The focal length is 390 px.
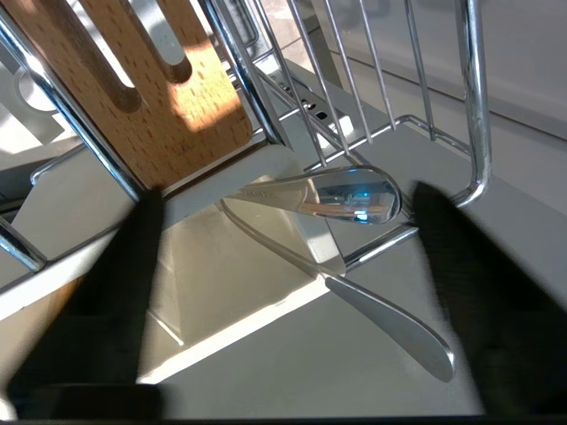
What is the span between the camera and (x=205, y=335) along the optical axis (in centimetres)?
17.1

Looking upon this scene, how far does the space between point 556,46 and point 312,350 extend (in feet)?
0.779

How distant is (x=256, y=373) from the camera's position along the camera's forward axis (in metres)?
0.212

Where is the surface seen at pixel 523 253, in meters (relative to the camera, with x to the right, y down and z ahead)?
(0.129, 0.022, 0.215)

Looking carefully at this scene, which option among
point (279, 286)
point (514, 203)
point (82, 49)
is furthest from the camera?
point (514, 203)

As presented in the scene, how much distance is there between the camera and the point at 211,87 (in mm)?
121

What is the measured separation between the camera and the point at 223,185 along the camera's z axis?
13.3cm

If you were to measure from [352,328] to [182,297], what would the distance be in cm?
9.4

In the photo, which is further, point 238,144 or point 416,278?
point 416,278

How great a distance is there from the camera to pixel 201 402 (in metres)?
0.212

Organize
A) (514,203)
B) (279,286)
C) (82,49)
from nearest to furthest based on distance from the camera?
(82,49) < (279,286) < (514,203)

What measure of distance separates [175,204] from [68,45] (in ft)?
0.186

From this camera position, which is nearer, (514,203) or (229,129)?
(229,129)

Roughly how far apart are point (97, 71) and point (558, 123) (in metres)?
0.292

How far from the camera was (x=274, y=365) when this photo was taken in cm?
21.2

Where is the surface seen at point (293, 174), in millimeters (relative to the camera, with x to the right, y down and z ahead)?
(3, -14, 139)

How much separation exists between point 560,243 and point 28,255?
0.251 metres

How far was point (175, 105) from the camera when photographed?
0.392 ft

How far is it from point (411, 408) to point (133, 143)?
166 millimetres

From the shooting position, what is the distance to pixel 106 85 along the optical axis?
4.35 inches

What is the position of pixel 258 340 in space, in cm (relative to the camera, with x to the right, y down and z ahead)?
(-1.5, 7.6, 22.5)

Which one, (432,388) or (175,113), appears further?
(432,388)

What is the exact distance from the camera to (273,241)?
0.189 metres
